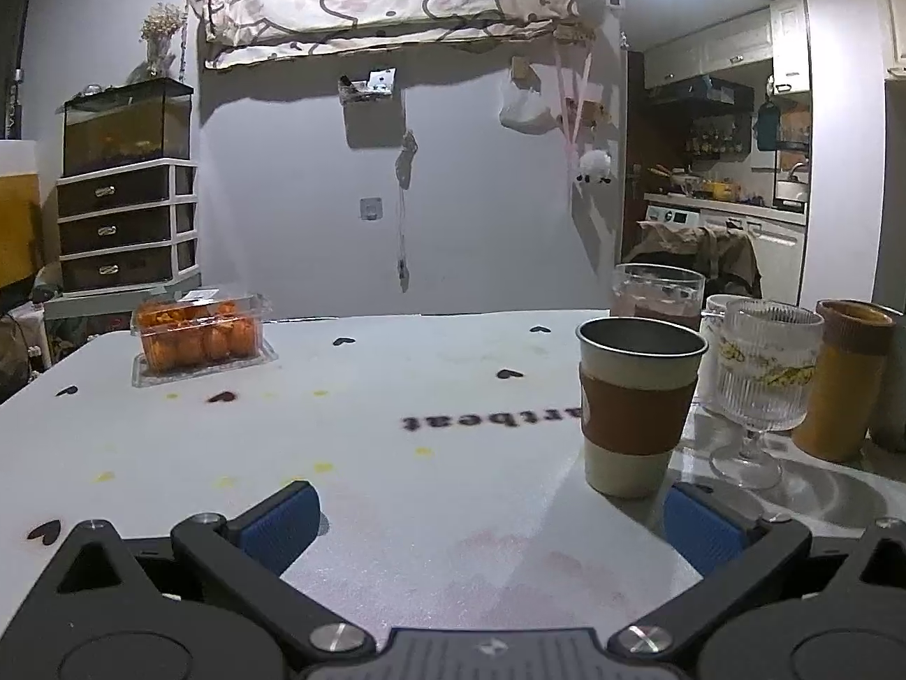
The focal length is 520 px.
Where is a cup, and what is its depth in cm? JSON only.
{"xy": [638, 370], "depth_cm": 29.2}
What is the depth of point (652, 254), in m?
1.404
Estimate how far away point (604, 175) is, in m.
1.298
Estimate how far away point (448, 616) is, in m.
0.234
